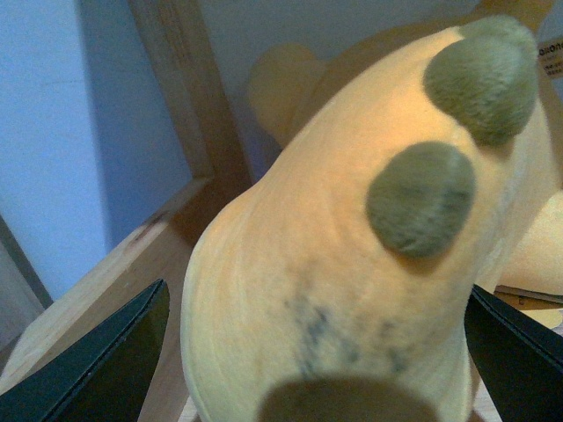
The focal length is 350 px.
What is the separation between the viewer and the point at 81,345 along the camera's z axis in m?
0.076

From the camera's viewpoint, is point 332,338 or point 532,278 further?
point 532,278

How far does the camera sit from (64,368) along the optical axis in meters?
0.069

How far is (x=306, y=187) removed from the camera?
2.80 inches

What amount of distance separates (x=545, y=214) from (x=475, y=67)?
8.5cm

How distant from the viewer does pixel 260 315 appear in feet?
0.230

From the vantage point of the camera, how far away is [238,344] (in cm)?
7.5

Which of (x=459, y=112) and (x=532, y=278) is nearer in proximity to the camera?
(x=459, y=112)

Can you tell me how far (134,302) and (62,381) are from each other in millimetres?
27

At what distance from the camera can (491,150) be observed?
0.214ft

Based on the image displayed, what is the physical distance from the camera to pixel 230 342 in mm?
77

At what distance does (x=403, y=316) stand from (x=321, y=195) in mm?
26

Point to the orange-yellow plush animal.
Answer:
[352,265]

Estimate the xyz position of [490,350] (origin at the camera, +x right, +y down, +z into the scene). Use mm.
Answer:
(52, 34, 87)

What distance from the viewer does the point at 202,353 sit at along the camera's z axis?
0.278 ft

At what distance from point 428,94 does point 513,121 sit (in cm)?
1.5

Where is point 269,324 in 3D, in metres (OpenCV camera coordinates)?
(-0.002, 0.021, 0.068)
